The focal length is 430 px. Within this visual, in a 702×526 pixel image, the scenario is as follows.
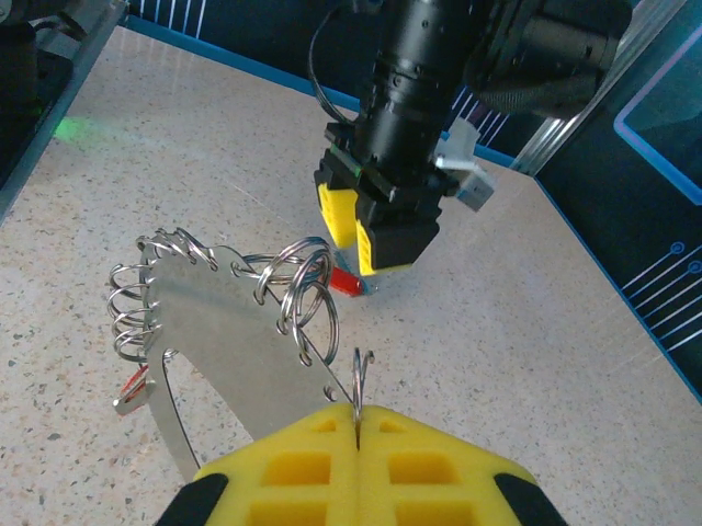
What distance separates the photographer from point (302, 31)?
63.2 cm

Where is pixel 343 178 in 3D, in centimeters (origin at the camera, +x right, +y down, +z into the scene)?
(-0.6, -6.1, 29.1)

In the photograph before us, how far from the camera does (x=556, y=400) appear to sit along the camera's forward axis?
39.5cm

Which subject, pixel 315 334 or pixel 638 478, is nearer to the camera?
pixel 315 334

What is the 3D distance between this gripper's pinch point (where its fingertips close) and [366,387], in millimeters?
226

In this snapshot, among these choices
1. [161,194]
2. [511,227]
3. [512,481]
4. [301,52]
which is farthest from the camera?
[301,52]

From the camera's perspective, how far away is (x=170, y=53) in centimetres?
52.7

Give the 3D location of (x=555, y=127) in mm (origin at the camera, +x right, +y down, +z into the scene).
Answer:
(381, -263, 802)

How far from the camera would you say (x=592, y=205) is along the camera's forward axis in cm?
73.4

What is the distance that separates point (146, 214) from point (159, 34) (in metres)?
0.38

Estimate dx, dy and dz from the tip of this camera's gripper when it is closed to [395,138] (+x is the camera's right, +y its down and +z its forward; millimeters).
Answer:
(25, -113, 169)

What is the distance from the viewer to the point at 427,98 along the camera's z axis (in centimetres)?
24.9

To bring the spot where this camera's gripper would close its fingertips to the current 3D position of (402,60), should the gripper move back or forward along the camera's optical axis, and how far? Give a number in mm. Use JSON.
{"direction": "forward", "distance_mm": 144}

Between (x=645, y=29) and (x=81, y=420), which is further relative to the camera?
(x=645, y=29)

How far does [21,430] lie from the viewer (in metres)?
0.20

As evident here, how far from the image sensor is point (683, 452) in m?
0.43

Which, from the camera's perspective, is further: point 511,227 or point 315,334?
point 511,227

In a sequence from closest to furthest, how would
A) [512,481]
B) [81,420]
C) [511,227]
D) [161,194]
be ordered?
1. [512,481]
2. [81,420]
3. [161,194]
4. [511,227]

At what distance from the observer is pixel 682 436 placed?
17.48 inches

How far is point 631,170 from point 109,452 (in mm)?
780

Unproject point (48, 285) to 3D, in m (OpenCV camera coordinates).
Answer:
(-0.186, 0.011, 0.260)

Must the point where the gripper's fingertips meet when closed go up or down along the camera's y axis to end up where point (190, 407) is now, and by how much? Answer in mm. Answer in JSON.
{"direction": "down", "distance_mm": 46}

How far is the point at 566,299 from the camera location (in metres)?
0.54

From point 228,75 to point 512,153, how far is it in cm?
57.3

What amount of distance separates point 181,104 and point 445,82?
326 millimetres

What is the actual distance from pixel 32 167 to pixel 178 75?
0.24 meters

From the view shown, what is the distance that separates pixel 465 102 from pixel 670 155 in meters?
0.33
